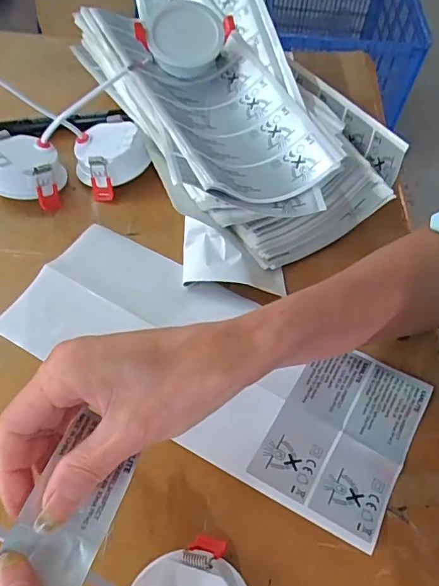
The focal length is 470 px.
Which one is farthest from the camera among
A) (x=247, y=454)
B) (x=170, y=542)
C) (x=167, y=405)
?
(x=247, y=454)

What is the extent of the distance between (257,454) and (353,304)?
11.4 cm

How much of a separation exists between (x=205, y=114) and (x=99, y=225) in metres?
0.142

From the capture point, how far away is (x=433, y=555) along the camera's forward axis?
0.265m

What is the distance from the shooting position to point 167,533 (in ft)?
0.871

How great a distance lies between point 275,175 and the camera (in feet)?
1.303

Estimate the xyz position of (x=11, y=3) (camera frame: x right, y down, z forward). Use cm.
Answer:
(-51.0, -70.0, 120.4)

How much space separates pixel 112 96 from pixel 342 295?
0.345 metres

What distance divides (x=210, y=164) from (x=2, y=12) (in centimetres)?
111.8

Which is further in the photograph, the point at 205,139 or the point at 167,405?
the point at 205,139

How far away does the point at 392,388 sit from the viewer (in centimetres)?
32.5

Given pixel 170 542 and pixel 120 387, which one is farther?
pixel 170 542

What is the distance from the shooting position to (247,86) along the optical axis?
17.80 inches

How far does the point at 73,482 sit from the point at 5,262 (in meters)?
0.236

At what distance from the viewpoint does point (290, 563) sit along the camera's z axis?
0.853 feet

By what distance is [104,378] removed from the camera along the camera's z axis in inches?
7.95

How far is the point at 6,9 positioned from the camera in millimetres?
1195

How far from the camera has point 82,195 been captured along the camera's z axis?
17.07 inches

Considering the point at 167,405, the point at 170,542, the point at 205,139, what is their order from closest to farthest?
the point at 167,405, the point at 170,542, the point at 205,139

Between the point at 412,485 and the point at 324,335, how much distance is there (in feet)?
0.399

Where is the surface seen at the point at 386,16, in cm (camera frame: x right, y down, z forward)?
(70.8, -116.4, 212.3)

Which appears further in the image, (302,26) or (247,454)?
(302,26)

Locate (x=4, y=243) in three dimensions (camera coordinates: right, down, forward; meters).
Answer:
(-0.178, -0.040, 0.391)
